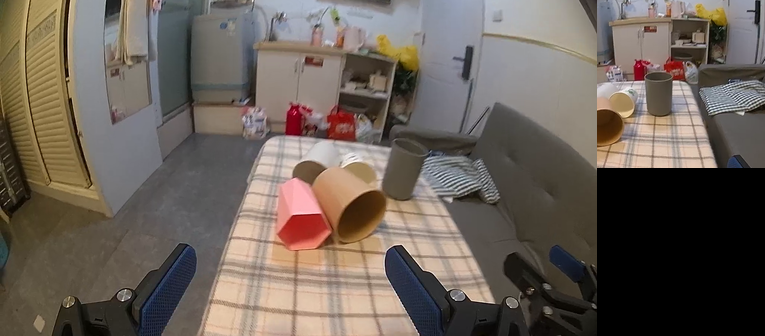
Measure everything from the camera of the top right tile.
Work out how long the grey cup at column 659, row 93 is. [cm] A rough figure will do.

My estimate is 12 cm.

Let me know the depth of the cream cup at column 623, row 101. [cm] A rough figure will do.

Looks like 41 cm.

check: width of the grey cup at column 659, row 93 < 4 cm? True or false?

False.

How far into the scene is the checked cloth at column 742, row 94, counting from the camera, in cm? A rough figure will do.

Depth: 87 cm.

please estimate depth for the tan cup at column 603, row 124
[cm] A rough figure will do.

Close to 37 cm.

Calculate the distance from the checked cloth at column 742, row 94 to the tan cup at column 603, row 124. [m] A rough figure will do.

Straight line: 0.81 m.

